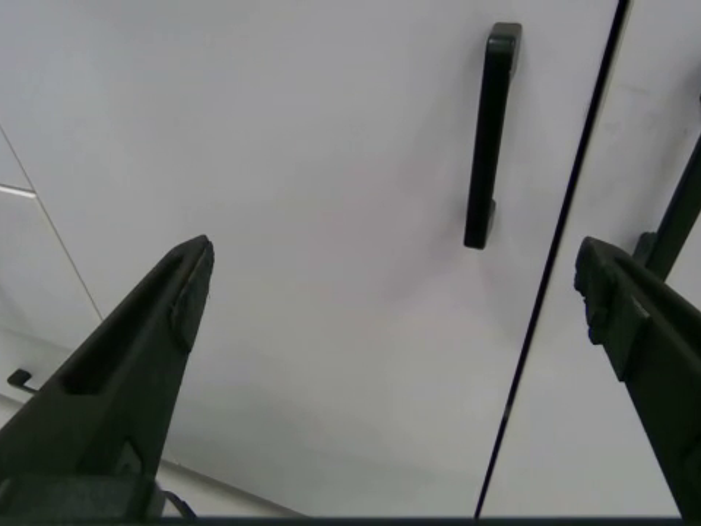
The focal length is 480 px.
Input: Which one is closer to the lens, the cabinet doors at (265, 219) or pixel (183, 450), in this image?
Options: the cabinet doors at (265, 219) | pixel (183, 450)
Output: the cabinet doors at (265, 219)
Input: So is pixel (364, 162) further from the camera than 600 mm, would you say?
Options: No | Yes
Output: No
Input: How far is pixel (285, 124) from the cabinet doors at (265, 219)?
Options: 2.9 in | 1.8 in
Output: 2.9 in
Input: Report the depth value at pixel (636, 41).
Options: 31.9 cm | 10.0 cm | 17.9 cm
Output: 17.9 cm
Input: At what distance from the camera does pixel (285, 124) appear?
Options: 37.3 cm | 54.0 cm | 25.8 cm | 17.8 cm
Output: 25.8 cm
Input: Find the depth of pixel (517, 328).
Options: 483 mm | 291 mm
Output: 291 mm
